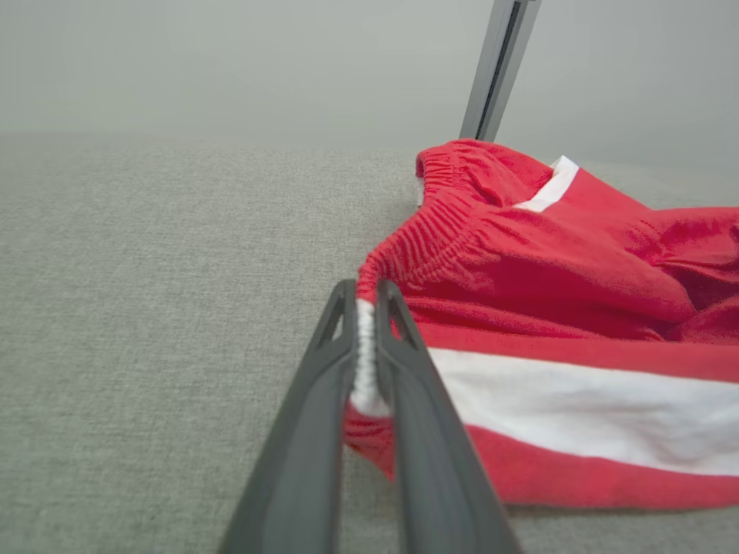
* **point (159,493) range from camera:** 12 cm
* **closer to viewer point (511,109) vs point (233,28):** point (233,28)
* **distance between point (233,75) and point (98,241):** 46 cm
